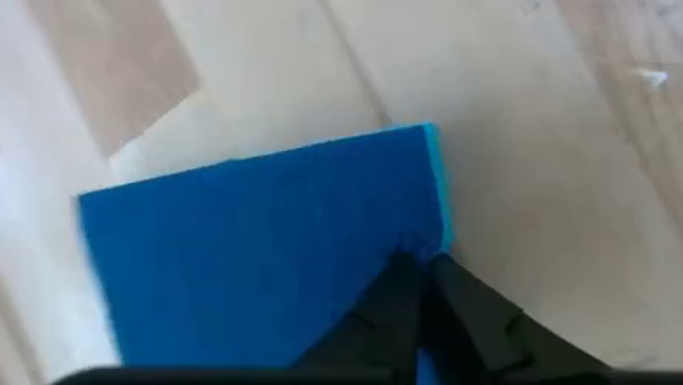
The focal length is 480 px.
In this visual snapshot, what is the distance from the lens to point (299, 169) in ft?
0.372

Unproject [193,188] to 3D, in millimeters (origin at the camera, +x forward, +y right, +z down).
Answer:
(123, -37, -1)

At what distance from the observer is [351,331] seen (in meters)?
0.069

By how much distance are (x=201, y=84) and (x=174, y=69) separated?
0.010m

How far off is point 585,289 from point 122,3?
146 millimetres

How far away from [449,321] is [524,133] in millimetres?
47

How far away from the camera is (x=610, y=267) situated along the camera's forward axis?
98 millimetres

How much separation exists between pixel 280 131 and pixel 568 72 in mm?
71

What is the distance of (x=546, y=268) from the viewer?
104 mm

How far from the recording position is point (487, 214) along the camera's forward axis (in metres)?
0.107

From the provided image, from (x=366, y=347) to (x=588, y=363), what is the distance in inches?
1.12

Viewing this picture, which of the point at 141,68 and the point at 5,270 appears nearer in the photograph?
the point at 141,68

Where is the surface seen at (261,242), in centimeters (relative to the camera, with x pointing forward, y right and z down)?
(11.8, -1.9, 1.2)

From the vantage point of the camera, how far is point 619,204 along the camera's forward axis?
0.095 metres

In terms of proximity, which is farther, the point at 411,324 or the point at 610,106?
the point at 610,106

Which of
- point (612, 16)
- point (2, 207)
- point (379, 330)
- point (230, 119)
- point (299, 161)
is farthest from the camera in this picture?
point (2, 207)

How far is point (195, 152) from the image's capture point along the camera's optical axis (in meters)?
0.141

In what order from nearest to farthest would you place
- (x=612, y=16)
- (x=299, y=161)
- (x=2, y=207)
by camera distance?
(x=612, y=16) → (x=299, y=161) → (x=2, y=207)

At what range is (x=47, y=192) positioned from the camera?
172mm

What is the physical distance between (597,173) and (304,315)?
0.074 meters

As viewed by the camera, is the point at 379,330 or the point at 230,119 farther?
the point at 230,119

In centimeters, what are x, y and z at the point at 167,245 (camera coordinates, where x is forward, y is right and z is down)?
(12.7, -4.5, 1.4)

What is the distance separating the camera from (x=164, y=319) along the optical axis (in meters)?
0.130
